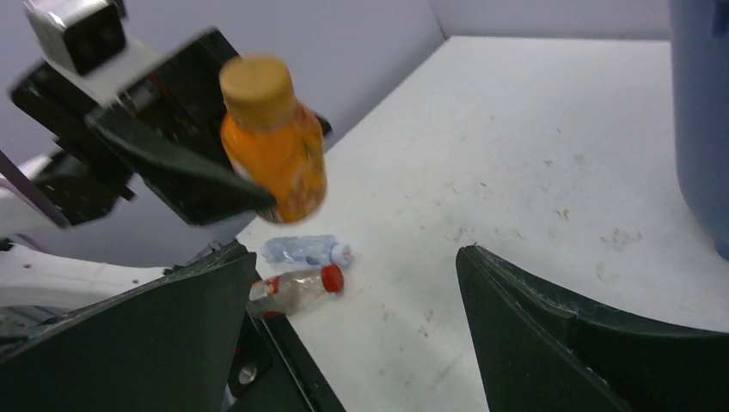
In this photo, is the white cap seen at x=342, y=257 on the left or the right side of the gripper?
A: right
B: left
B
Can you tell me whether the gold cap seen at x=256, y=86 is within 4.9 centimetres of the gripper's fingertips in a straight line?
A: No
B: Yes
A
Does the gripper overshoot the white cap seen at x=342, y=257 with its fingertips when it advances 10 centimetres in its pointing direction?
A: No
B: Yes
A
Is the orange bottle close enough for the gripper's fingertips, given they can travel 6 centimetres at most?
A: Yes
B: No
B
